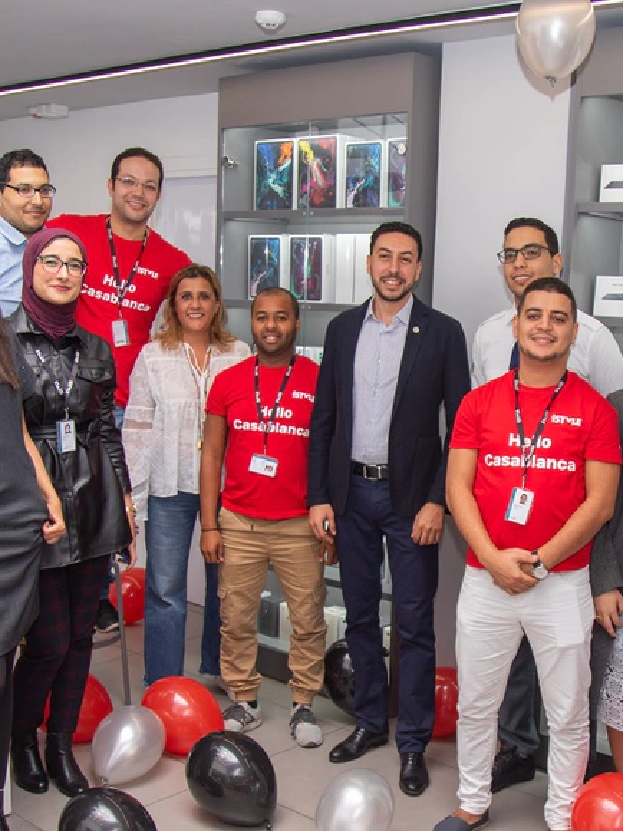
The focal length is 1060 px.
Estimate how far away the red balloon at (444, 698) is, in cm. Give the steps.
Opposite edges: (448, 666), (444, 740)
Physical size ≈ 28.8 cm
Size in pixels = sqrt((448 - 444)^2 + (740 - 666)^2) = 74 px
Depth = focal length * physical size / size in pixels = 1060 * 28.8 / 74 = 412.5 cm
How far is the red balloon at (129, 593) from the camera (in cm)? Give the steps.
Opposite edges: (127, 568), (127, 626)
Physical size ≈ 29.2 cm
Size in pixels = 626 - 568 = 58 px
Depth = focal length * physical size / size in pixels = 1060 * 29.2 / 58 = 533.7 cm
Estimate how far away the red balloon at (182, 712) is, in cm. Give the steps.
Opposite edges: (151, 684), (187, 756)
Physical size ≈ 29.1 cm
Size in pixels = sqrt((187 - 151)^2 + (756 - 684)^2) = 80 px
Depth = focal length * physical size / size in pixels = 1060 * 29.1 / 80 = 385.6 cm
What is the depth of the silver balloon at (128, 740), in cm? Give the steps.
Opposite edges: (128, 704), (128, 783)
Physical size ≈ 26.5 cm
Size in pixels = 783 - 704 = 79 px
Depth = focal length * physical size / size in pixels = 1060 * 26.5 / 79 = 355.6 cm
